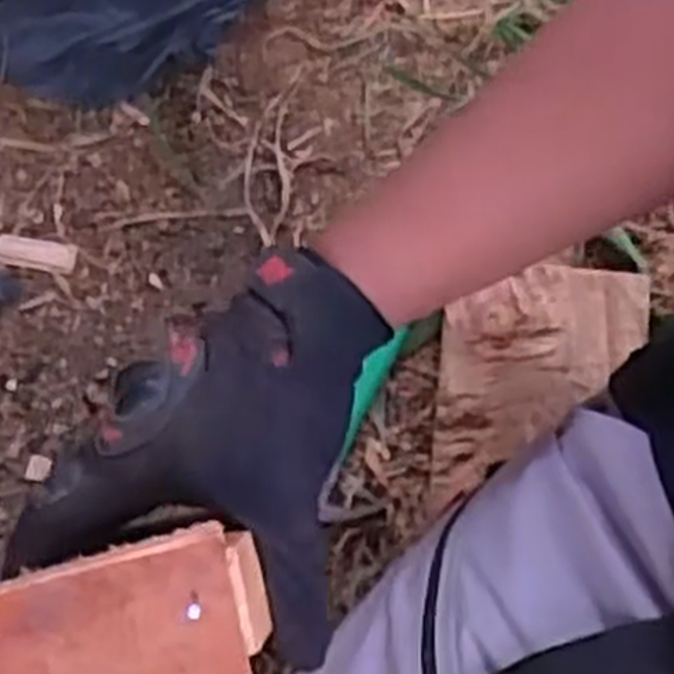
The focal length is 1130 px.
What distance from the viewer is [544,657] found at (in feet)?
1.46

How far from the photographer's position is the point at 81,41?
680mm

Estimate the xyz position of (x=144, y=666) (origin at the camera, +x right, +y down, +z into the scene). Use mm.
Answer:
(-64, 108, 400)

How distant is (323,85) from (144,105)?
11.8 centimetres

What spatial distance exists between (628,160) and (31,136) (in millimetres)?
423

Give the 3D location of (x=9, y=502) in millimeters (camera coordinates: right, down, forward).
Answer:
(-194, 95, 693)

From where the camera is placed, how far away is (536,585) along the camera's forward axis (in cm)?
46.9

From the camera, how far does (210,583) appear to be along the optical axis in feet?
1.33

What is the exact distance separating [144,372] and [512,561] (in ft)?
0.56

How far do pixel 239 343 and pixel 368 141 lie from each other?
290 mm

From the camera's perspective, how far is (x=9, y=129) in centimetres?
72.1

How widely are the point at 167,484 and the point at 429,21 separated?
0.39 m

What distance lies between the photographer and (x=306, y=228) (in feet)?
2.35

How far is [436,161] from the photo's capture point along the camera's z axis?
1.451 ft

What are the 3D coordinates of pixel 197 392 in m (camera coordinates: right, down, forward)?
(-0.056, 0.021, 0.460)

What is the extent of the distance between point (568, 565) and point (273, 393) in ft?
0.45

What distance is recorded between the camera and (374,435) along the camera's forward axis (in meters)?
0.70

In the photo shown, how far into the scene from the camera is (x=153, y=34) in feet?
2.23
